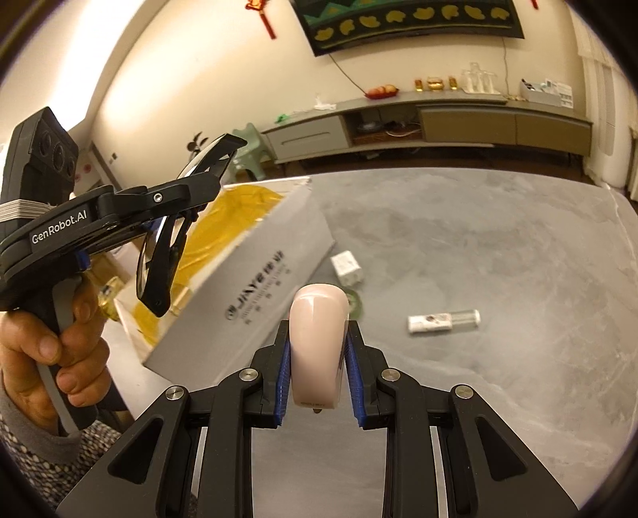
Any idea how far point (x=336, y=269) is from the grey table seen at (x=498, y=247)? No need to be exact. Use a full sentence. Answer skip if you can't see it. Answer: The actual distance between point (x=336, y=269) and the grey table seen at (x=498, y=247) is close to 24 centimetres.
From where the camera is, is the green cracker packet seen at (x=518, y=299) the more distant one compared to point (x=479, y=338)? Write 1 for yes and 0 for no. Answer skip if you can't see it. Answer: skip
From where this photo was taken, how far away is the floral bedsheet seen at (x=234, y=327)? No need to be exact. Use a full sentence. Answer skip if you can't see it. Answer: skip
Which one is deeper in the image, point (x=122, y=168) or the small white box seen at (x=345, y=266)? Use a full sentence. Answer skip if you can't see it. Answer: Of the two, the small white box seen at (x=345, y=266) and point (x=122, y=168), the farther is point (x=122, y=168).
